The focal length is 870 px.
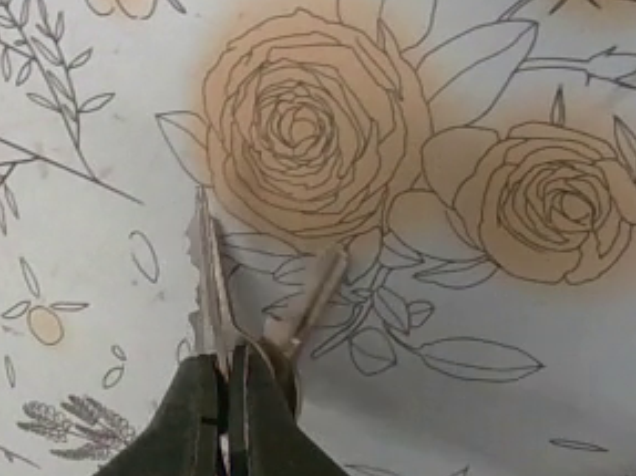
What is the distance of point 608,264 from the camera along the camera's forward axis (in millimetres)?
139

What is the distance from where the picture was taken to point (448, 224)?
0.477ft

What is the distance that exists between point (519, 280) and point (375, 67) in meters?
0.042

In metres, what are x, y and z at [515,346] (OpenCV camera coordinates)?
(0.033, 0.018, 0.149)

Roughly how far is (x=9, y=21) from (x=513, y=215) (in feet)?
0.320

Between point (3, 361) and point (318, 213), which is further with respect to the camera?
point (3, 361)

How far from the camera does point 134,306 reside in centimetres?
17.4

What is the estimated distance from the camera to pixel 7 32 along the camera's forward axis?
16.1 cm

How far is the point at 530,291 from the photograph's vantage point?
0.475 ft

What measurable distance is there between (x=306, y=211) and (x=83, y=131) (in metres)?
0.046

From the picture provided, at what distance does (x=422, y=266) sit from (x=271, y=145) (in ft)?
0.108

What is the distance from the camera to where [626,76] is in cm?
12.8

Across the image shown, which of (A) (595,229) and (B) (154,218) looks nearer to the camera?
(A) (595,229)

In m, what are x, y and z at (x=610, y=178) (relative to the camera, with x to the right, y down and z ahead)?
(0.043, -0.009, 0.134)

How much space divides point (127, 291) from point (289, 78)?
57 mm

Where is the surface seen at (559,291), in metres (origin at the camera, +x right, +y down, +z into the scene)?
(0.038, 0.009, 0.143)

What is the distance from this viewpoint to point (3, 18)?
0.160 meters

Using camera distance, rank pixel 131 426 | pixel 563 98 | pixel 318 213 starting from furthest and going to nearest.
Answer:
pixel 131 426, pixel 318 213, pixel 563 98

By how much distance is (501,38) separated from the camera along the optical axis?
132mm

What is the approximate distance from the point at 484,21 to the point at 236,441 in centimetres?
7.2

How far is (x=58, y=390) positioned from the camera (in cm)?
19.0

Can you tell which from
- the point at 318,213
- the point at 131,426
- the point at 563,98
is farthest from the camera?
the point at 131,426

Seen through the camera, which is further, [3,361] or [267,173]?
[3,361]
